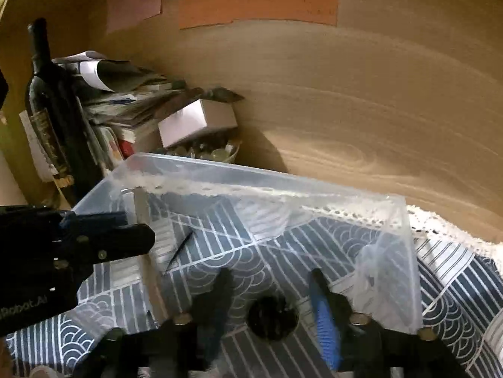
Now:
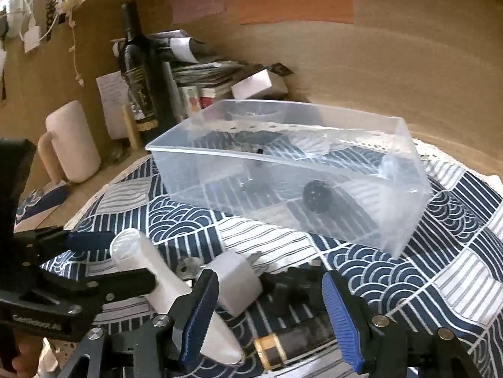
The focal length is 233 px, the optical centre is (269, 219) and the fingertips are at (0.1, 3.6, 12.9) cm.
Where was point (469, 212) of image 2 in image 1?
[468, 328]
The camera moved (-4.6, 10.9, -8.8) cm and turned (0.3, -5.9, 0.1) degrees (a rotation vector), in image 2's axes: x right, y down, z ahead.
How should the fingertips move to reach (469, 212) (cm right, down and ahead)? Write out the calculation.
Same point in image 1: (468, 328)
Lens distortion: too large to triangulate
Estimated depth ≈ 20.7 cm
Right of the camera ≈ 24.6 cm
Down from the camera ≈ -0.8 cm
Offset = (right, down, depth) − fingertips = (24.6, -0.8, 20.7) − (0.1, 3.6, 12.9) = (24.5, -4.4, 7.8) cm
Between the fingers? no
